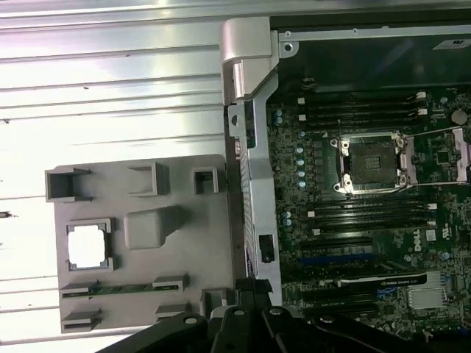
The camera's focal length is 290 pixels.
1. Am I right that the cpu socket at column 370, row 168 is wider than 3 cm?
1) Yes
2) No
1) Yes
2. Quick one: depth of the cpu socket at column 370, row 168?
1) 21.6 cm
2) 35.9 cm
2) 35.9 cm
